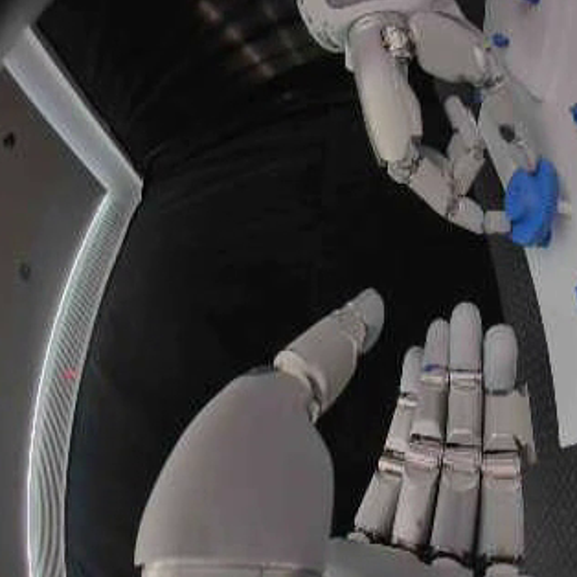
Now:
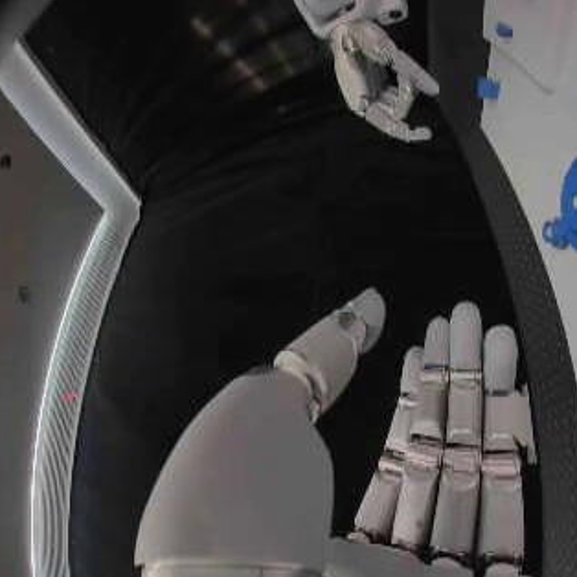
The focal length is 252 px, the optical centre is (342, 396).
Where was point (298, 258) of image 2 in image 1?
[298, 246]
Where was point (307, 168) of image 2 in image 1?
[310, 158]
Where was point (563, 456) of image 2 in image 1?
[539, 441]
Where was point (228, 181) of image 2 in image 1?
[231, 166]
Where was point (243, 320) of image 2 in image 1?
[243, 304]
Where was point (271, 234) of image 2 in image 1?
[272, 221]
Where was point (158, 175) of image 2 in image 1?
[161, 158]
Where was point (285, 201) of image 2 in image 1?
[287, 189]
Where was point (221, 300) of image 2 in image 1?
[221, 284]
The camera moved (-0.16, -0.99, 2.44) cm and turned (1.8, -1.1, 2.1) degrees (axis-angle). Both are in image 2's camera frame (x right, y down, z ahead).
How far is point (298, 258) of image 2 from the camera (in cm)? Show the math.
In image 1: (298, 246)
Lens distortion: too large to triangulate
Depth: about 78.0 cm
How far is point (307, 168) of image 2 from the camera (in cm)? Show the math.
In image 1: (310, 158)
Lens distortion: too large to triangulate
Depth: about 88.7 cm
